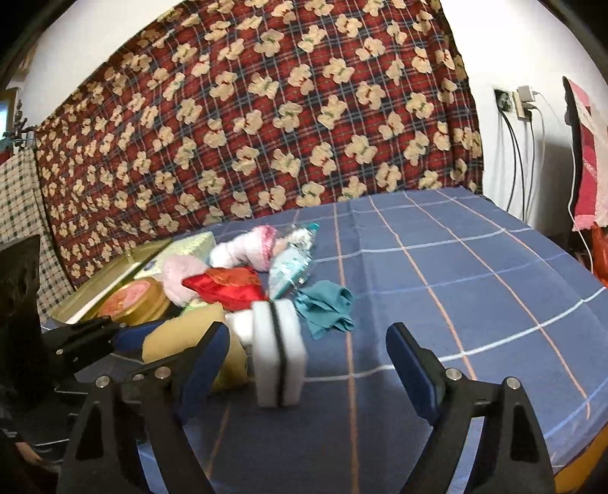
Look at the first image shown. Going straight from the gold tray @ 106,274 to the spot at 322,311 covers 52 cm.
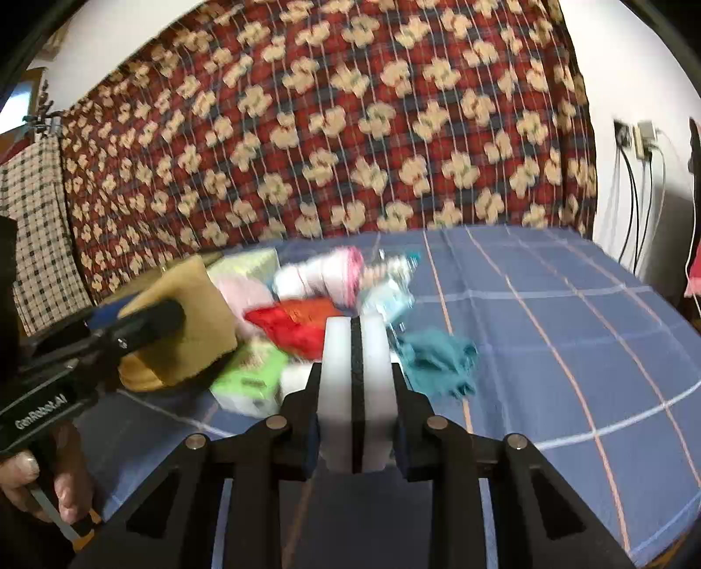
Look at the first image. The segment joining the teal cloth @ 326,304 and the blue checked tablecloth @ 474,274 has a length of 17 cm.
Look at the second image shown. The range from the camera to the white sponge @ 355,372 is 10 cm.
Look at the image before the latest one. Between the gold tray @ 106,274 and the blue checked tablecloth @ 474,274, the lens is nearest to the blue checked tablecloth.
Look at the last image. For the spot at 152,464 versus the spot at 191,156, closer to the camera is the spot at 152,464.
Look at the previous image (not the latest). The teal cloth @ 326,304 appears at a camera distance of 20 cm.
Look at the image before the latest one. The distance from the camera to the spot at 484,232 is 28 cm.
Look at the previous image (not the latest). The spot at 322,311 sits 20 cm from the camera.
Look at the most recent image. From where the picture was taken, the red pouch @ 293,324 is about 17 cm away.
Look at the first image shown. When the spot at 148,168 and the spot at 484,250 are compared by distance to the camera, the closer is the spot at 484,250.
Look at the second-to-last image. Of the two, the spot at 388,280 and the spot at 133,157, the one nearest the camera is the spot at 388,280.
